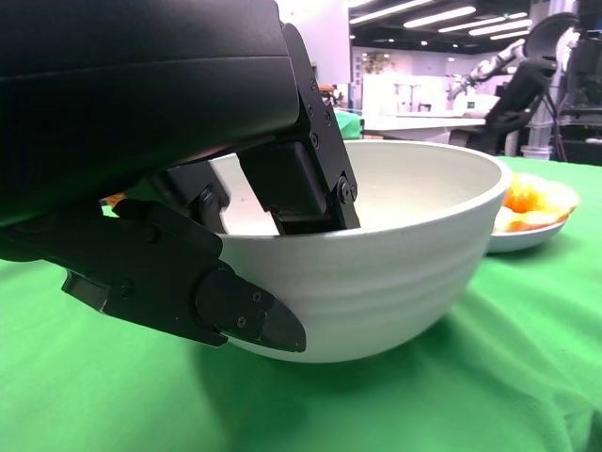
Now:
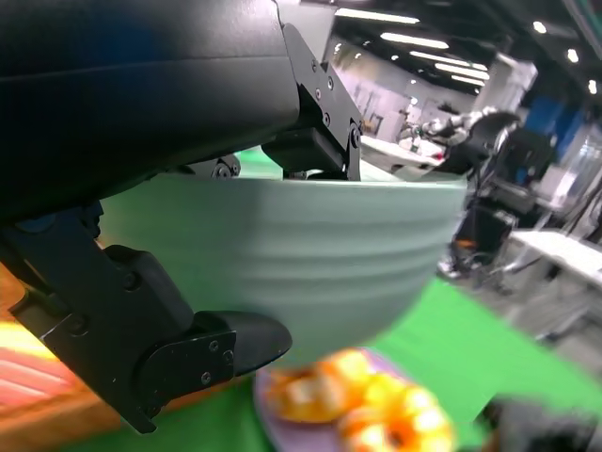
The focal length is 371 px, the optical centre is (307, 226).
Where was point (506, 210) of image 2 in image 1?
[601, 135]
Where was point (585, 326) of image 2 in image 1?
out of view
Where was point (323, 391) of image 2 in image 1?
hidden
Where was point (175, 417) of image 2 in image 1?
hidden
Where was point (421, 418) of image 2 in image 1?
[548, 192]
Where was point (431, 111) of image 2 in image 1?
hidden
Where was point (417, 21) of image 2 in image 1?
out of view
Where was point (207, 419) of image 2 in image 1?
hidden
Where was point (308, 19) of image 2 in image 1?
[326, 6]
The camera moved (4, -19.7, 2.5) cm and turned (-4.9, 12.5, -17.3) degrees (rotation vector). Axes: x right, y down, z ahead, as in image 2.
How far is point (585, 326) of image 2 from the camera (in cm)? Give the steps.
In image 1: out of view, so can't triangulate
Depth by eye ≈ 266.1 cm
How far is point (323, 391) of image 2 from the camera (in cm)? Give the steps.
In image 1: hidden, so can't triangulate
Depth by eye ≈ 34.8 cm
